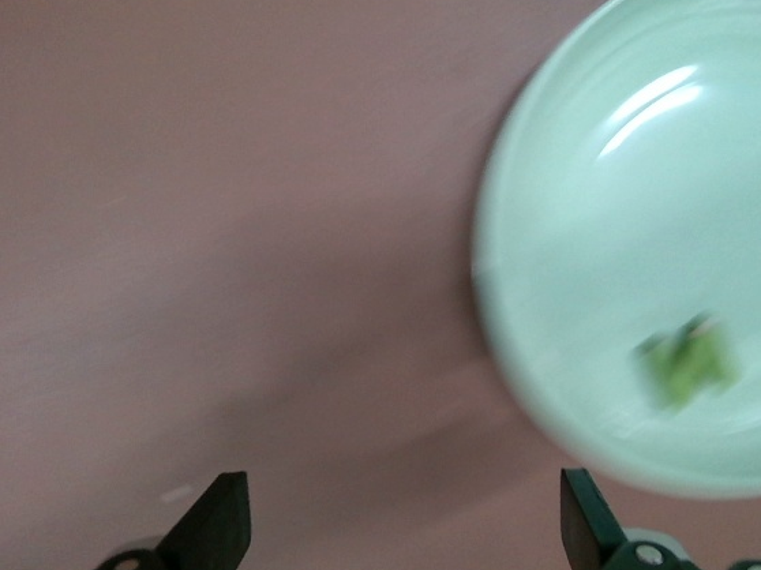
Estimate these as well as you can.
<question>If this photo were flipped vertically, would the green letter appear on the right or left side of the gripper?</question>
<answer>right</answer>
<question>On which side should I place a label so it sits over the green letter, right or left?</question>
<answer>right</answer>
